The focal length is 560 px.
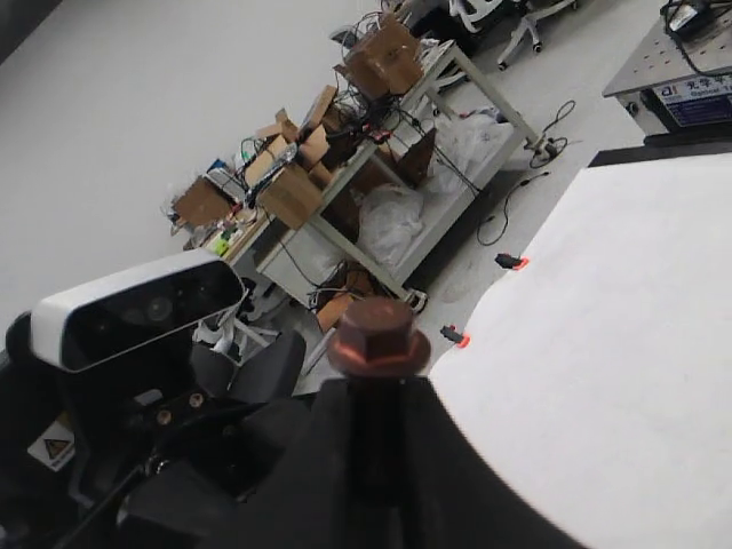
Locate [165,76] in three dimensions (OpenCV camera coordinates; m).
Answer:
(-1.503, -1.291, 4.161)

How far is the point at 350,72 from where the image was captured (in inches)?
105.23

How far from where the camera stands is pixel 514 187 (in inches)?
105.99

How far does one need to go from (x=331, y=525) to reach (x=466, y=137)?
9.300ft

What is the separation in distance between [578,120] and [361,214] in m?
1.146

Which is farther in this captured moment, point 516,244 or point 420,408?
point 516,244

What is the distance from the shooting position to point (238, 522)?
7.1 centimetres

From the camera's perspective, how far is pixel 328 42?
4518mm

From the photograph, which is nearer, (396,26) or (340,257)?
(396,26)

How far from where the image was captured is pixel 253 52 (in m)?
4.363

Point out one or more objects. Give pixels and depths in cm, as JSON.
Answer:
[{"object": "bolt", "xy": [376, 336], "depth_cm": 10.5}]

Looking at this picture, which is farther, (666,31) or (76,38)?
(76,38)

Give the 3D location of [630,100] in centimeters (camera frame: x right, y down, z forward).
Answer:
(33.6, -19.6, 73.2)

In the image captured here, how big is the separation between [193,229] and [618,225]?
12.253 ft

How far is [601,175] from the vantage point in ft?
2.388

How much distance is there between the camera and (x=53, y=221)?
12.957 feet

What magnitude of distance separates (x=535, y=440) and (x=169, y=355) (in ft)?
1.375

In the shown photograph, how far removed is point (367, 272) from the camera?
2.689 m
